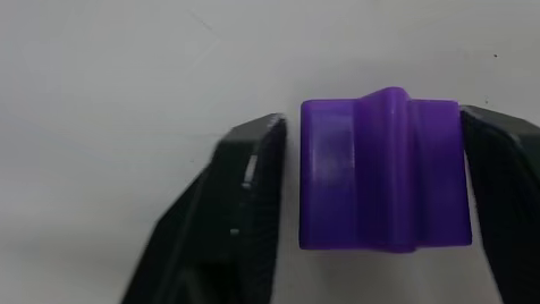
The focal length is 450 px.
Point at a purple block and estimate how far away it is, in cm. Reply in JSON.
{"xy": [381, 154], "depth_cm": 8.0}
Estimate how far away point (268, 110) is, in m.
0.10
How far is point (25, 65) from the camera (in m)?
0.10
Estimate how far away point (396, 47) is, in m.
0.11
